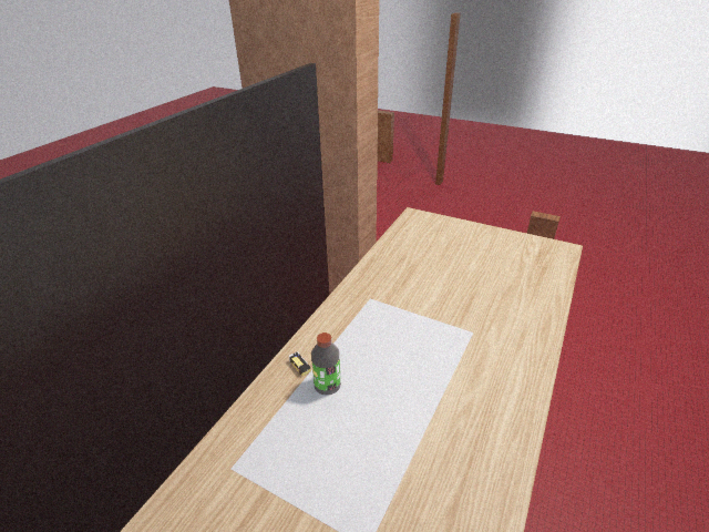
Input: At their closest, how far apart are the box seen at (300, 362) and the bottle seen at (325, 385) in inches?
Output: 0.9
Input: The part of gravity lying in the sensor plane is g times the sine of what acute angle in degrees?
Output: 55
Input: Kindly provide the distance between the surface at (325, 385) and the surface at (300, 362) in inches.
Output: 3.8
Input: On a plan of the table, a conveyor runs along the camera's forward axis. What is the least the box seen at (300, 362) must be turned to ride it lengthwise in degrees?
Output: 35
